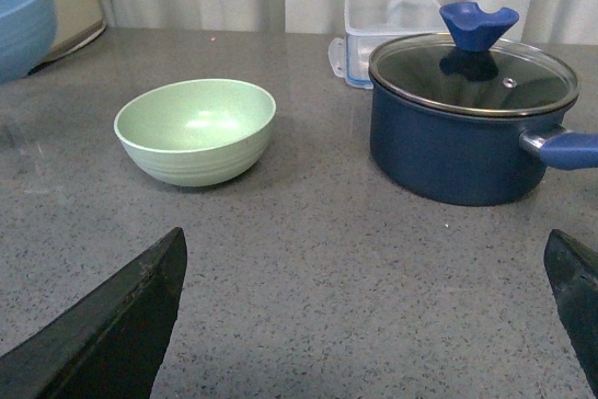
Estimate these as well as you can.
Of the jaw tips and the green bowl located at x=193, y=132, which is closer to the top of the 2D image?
the green bowl located at x=193, y=132
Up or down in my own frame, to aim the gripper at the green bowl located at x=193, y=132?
down
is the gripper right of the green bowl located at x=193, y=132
yes
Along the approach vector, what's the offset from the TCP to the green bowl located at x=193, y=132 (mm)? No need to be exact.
288 mm
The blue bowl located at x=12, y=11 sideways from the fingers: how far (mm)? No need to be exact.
254 mm to the left
